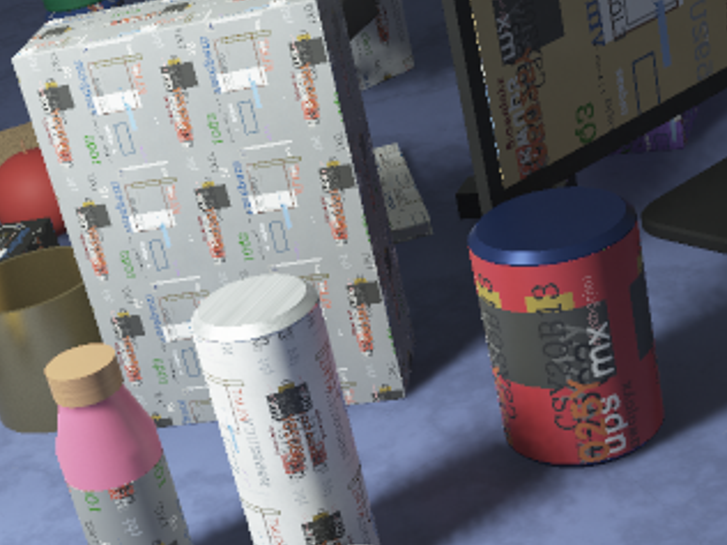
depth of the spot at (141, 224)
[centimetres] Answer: Approximately 75.7 centimeters
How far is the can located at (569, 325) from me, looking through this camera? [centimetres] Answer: Approximately 66.0 centimeters
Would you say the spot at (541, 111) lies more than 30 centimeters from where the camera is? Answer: Yes
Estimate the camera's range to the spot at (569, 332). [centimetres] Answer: Approximately 66.1 centimeters
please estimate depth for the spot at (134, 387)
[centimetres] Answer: Approximately 80.0 centimeters
